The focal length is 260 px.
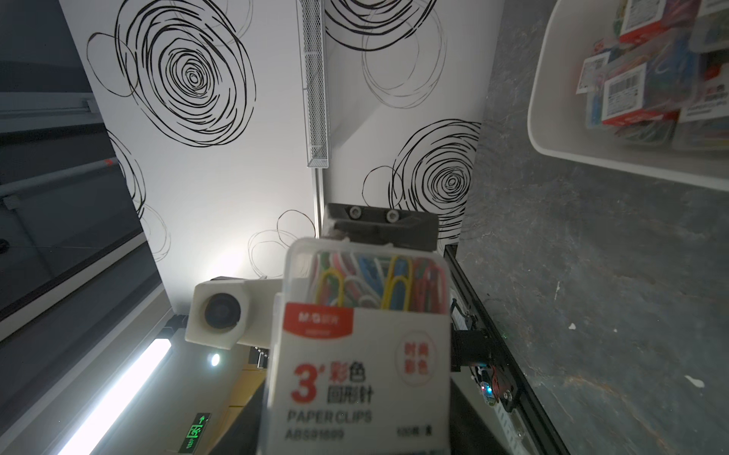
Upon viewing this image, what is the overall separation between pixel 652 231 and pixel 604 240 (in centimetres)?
4.7

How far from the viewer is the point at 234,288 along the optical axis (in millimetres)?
154

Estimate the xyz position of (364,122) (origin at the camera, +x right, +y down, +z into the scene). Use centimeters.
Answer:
(1.9, -24.5, 64.1)

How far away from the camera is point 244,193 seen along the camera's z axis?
2.373ft

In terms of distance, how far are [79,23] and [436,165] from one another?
0.899m

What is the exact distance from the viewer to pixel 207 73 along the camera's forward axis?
609 mm

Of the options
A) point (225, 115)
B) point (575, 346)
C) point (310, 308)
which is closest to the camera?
point (310, 308)

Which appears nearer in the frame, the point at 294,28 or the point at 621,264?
the point at 621,264

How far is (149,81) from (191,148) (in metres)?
0.162

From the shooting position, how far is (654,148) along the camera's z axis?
8.47 inches

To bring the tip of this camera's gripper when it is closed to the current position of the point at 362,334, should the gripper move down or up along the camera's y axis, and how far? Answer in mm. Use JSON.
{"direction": "up", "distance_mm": 24}

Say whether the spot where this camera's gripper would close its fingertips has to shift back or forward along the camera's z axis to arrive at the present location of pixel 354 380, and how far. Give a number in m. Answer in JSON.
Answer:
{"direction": "back", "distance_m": 0.031}

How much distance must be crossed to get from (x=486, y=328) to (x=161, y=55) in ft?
3.024

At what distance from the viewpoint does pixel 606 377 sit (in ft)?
0.901

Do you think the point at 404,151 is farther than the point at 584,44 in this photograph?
Yes

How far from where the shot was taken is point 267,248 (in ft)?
2.596

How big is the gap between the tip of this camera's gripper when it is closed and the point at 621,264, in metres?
0.319

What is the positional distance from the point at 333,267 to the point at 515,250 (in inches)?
18.27

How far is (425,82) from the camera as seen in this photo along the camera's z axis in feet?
1.968

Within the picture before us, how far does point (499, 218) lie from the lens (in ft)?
1.611

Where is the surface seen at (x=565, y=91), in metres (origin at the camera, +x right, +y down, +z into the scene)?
(0.240, -0.146, 0.293)

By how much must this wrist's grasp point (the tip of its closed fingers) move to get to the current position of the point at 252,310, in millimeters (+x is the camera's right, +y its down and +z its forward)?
(-65, -2, 62)

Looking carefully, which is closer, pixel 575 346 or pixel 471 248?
pixel 575 346

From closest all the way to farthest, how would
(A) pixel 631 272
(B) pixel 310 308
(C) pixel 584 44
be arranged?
(B) pixel 310 308 → (A) pixel 631 272 → (C) pixel 584 44

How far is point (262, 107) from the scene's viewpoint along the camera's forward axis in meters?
0.631

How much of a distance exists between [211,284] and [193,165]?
0.681m

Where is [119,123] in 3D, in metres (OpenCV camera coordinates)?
(-0.623, -0.252, 0.666)
